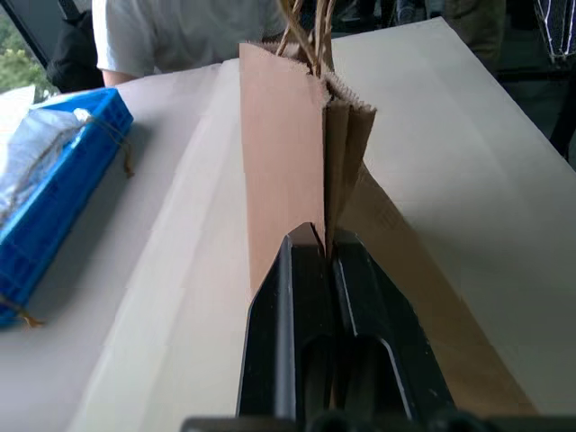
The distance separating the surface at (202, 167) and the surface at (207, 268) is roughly 0.15 m.
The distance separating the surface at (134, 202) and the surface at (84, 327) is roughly 0.15 m.
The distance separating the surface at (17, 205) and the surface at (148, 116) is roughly 0.26 m.
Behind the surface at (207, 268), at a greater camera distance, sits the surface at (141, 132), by 0.21 m.
